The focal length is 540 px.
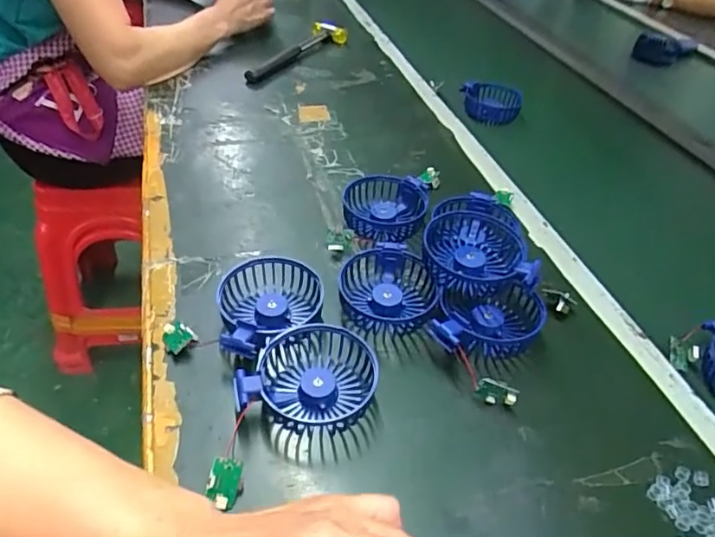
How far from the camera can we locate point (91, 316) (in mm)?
1113

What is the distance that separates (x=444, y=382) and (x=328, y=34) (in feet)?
2.233

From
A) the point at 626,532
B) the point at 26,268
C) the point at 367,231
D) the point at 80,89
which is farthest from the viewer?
the point at 26,268

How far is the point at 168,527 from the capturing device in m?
0.258

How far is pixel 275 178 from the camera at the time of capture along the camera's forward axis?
619mm

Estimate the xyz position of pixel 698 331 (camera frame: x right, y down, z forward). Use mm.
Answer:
(317, 58, 496)

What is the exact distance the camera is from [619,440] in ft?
1.316

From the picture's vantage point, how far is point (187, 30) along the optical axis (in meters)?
0.802

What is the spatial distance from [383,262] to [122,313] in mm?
806

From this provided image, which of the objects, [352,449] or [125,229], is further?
[125,229]

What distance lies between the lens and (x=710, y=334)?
19.33 inches

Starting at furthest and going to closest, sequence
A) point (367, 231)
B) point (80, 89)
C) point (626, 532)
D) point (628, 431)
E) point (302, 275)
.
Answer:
point (80, 89)
point (367, 231)
point (302, 275)
point (628, 431)
point (626, 532)

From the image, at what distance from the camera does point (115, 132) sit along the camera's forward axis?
0.862 m

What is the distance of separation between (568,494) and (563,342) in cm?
14.2

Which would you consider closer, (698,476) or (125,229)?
(698,476)

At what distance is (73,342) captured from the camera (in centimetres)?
113.9

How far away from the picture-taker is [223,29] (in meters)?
0.842

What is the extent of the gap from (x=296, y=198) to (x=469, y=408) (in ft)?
0.977

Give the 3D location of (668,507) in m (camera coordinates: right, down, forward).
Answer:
(0.212, 0.163, 0.364)

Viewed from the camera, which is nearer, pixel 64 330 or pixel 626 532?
pixel 626 532

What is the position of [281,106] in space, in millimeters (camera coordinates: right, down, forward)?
(-105, -225, 741)

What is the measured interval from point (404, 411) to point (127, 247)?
119.5 cm

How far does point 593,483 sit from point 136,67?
27.78 inches
